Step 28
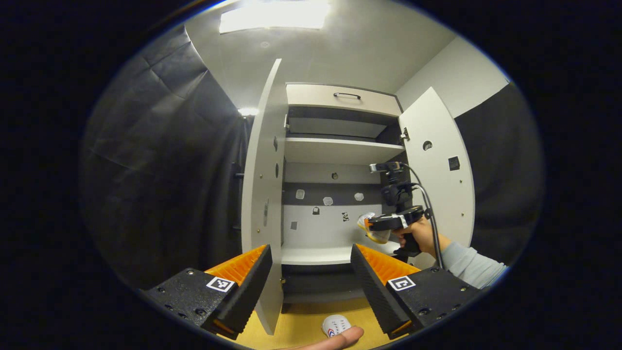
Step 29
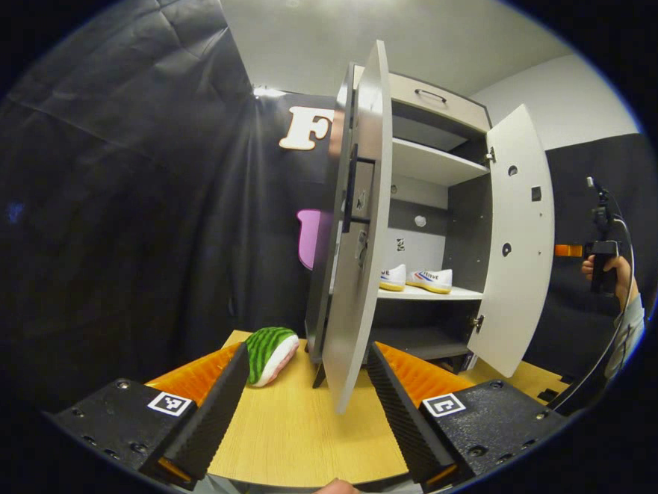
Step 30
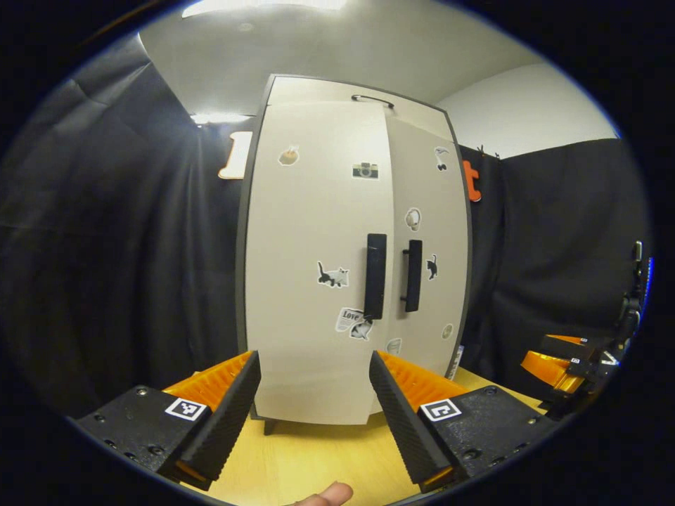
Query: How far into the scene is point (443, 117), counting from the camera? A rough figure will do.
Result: The distance from the camera to point (443, 117) is 39 centimeters.
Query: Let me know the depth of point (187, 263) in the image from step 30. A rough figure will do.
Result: In camera coordinates, point (187, 263) in the image from step 30 has a depth of 76 centimeters.
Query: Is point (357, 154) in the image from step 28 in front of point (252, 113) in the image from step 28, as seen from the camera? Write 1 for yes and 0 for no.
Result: 1
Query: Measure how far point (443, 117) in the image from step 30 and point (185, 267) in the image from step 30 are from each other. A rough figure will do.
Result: The distance separating point (443, 117) in the image from step 30 and point (185, 267) in the image from step 30 is roughly 104 centimeters.
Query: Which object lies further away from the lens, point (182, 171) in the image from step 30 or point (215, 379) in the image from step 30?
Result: Between point (215, 379) in the image from step 30 and point (182, 171) in the image from step 30, the one that lies farther from the camera is point (182, 171) in the image from step 30.
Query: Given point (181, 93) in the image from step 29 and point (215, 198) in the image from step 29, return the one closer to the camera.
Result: Between point (181, 93) in the image from step 29 and point (215, 198) in the image from step 29, the lens is nearest to point (181, 93) in the image from step 29.
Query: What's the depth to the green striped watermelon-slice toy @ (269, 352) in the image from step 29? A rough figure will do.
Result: Along the camera's viewing axis, the green striped watermelon-slice toy @ (269, 352) in the image from step 29 is 62 centimeters out.
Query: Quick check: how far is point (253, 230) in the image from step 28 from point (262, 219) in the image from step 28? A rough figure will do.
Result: The distance from point (253, 230) in the image from step 28 to point (262, 219) in the image from step 28 is 5 centimeters.
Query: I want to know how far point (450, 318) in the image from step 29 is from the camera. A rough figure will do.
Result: In camera coordinates, point (450, 318) in the image from step 29 has a depth of 76 centimeters.
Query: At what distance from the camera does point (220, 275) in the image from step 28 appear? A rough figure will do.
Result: Measured from the camera, point (220, 275) in the image from step 28 is 8 centimeters away.
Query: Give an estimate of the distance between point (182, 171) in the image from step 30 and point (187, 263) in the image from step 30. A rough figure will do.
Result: The actual distance between point (182, 171) in the image from step 30 and point (187, 263) in the image from step 30 is close to 46 centimeters.
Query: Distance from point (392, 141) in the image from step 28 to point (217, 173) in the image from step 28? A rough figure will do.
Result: The 3D distance between point (217, 173) in the image from step 28 and point (392, 141) in the image from step 28 comes to 95 centimeters.
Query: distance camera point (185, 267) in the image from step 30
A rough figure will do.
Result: From the look of it, point (185, 267) in the image from step 30 is 76 centimeters from the camera.
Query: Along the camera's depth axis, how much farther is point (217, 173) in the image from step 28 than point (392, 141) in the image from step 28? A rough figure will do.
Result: The depth offset of point (217, 173) in the image from step 28 relative to point (392, 141) in the image from step 28 is 19 centimeters.
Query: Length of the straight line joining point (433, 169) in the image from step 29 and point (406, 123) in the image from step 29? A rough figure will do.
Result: The segment joining point (433, 169) in the image from step 29 and point (406, 123) in the image from step 29 has a length of 21 centimeters.
